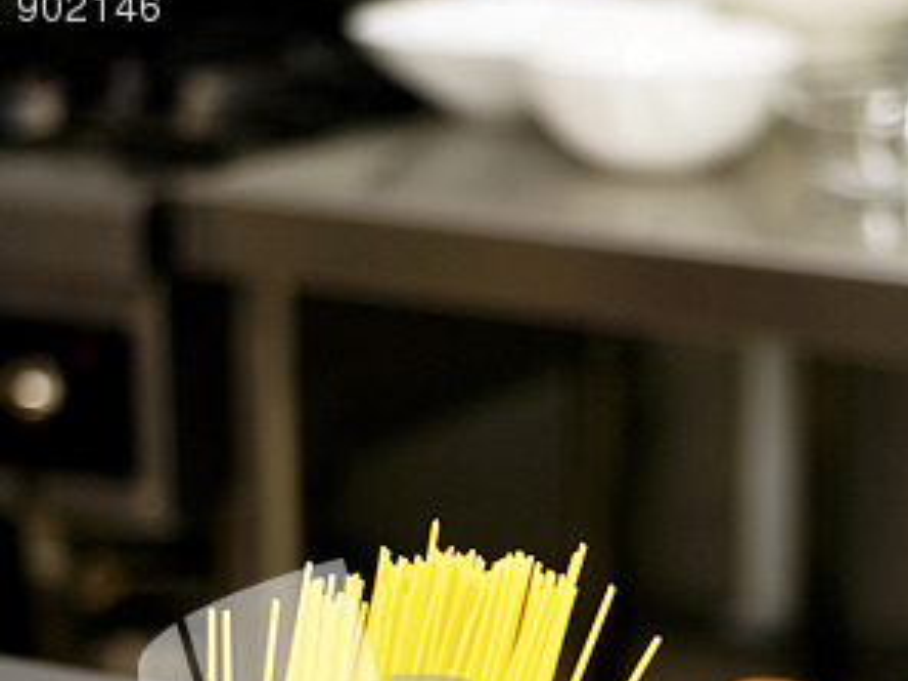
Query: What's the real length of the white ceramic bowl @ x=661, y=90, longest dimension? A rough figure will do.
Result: I make the white ceramic bowl @ x=661, y=90 about 0.2 m.
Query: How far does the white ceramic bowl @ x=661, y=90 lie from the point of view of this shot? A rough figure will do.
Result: Depth: 2.5 m.
